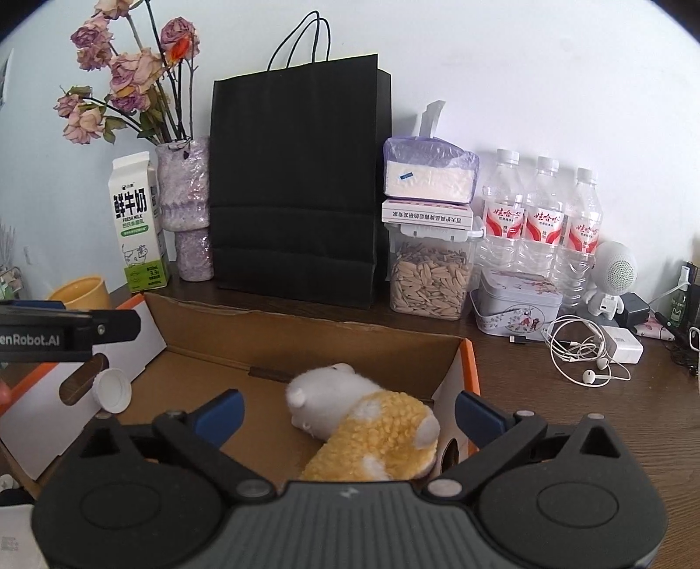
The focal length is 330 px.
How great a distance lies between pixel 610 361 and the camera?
306 millimetres

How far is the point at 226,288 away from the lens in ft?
1.59

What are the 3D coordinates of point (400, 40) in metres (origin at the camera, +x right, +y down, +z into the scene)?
(0.071, -0.401, 0.344)

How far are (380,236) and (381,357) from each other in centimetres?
18.7

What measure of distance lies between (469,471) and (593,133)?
20.49 inches

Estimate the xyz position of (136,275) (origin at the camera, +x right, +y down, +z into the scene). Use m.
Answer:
(-0.359, -0.068, 0.457)

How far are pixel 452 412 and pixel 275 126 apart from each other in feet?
1.26

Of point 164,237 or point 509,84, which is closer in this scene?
point 509,84

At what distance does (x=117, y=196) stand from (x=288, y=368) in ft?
1.31

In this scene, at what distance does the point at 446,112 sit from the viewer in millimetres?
383

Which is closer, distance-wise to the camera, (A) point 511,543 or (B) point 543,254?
(A) point 511,543

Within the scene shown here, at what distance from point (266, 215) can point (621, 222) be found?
54.6 centimetres

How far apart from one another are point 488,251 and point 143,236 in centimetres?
52.3

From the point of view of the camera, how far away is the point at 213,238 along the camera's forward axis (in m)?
0.46

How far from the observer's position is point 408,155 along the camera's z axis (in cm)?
31.1

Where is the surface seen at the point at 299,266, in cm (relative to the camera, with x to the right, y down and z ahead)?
(-7.0, -6.6, 43.4)

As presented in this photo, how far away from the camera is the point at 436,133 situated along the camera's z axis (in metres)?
0.40

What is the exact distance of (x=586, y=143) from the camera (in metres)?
0.34

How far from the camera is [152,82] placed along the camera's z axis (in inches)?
11.72

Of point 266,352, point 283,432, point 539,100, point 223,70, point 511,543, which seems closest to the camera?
point 511,543

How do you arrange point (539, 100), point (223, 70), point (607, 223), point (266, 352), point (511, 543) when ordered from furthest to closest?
point (223, 70) → point (607, 223) → point (539, 100) → point (266, 352) → point (511, 543)

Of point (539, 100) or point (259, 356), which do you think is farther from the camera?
point (539, 100)

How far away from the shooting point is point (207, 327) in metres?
0.29
